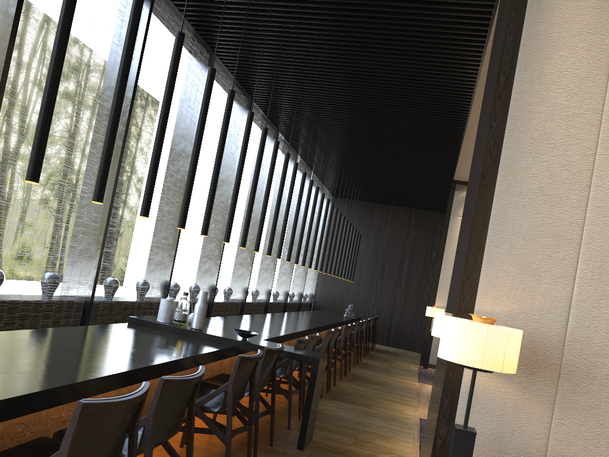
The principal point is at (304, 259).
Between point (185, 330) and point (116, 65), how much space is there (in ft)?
8.27

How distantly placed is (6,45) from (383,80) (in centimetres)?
420

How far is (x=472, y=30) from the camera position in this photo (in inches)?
194

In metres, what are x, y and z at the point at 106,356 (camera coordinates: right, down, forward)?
(-1.18, 0.58, 3.14)

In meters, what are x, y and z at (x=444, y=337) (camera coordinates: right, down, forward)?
(0.69, 0.38, 2.58)

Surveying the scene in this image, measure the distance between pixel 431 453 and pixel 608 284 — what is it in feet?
4.26

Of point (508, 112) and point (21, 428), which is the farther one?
point (508, 112)

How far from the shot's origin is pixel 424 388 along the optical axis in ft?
28.3

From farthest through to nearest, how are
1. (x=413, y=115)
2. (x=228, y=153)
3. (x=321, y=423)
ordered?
(x=228, y=153) > (x=413, y=115) > (x=321, y=423)

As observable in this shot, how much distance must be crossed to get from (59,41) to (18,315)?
254 centimetres

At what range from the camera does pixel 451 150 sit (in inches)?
344

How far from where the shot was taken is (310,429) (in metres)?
4.46

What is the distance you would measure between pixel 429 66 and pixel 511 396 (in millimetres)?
4143

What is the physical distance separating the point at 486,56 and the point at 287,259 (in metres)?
3.47

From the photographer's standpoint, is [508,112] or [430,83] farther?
[430,83]

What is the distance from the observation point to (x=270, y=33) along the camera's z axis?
18.7 ft

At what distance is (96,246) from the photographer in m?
5.02

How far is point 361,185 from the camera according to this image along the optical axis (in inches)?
511

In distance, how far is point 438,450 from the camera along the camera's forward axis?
113 inches

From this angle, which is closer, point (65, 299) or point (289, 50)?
point (65, 299)

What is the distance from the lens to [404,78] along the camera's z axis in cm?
628

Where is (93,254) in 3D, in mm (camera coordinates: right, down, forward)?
(-2012, -45, 5009)

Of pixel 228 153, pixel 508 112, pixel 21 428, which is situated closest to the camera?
pixel 21 428
